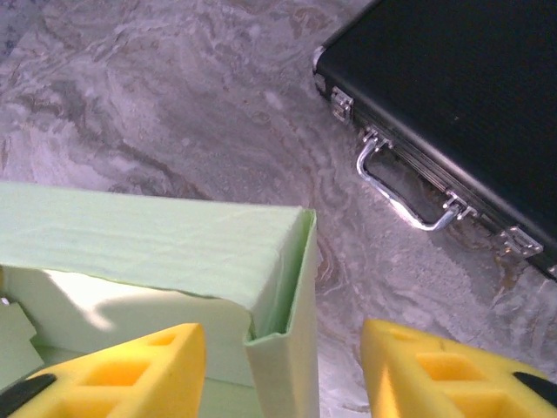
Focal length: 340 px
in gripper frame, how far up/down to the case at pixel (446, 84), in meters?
0.045 m up
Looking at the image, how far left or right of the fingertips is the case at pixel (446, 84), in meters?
0.142 m to the right
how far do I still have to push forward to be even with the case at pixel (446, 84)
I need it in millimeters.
237 mm
